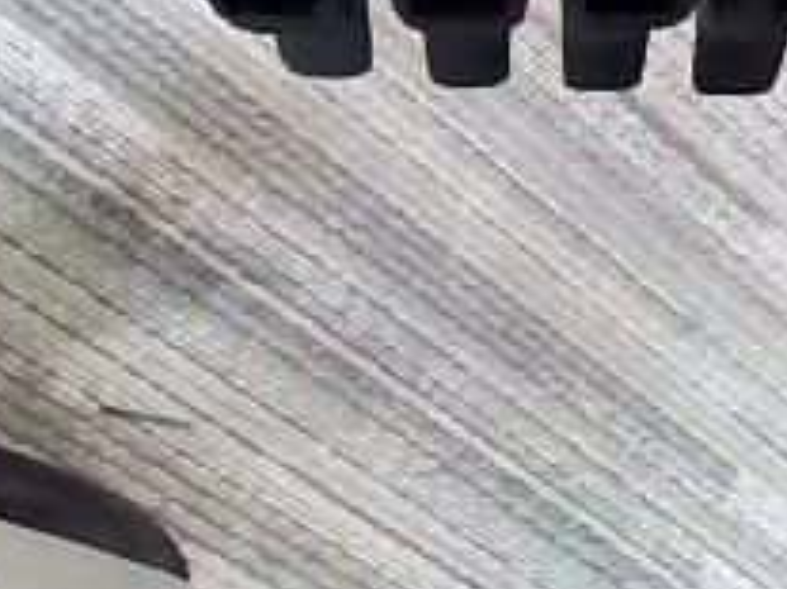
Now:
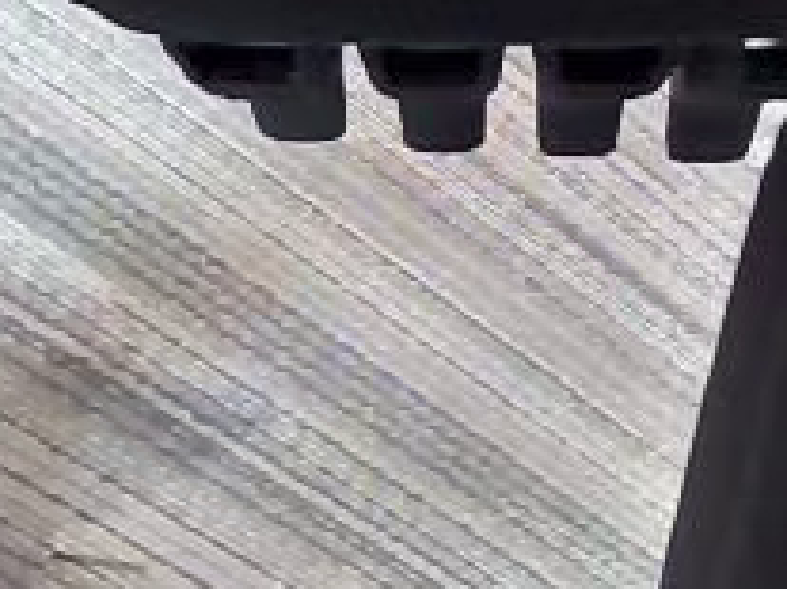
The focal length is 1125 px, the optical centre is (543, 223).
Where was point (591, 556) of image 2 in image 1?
[631, 434]
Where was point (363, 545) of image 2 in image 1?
[408, 412]
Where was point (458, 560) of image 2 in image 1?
[500, 432]
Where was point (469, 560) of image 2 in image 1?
[511, 432]
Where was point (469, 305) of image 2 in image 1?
[525, 175]
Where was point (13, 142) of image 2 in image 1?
out of view
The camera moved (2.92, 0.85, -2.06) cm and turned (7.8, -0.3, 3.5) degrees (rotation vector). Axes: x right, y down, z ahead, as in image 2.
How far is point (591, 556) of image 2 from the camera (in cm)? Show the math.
Same point in image 1: (631, 434)
Lens distortion: small
Corrected for the turn = (631, 434) rotated by (-7.8, 0.3, -3.5) degrees = (658, 592)
Parallax in x = 658 - 591 = 67 px
Pixels from centre = 658 - 543 = 115 px
Depth = (focal length * move right - pixels from centre * move ahead) / parallax = (1125 * 2.92 - 115 * (-2.06)) / 67 = (3285 - (-236.9)) / 67 = 3521.9 / 67 = 52.6 cm
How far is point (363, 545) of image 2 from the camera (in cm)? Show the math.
Same point in image 1: (408, 412)
Lens distortion: small
Corrected for the turn = (408, 412) rotated by (-7.8, 0.3, -3.5) degrees = (427, 582)
Parallax in x = 427 - 363 = 64 px
Pixels from centre = 427 - 543 = -116 px
Depth = (focal length * move right - pixels from centre * move ahead) / parallax = (1125 * 2.92 - (-116) * (-2.06)) / 64 = (3285 - 238.96) / 64 = 3046.04 / 64 = 47.6 cm
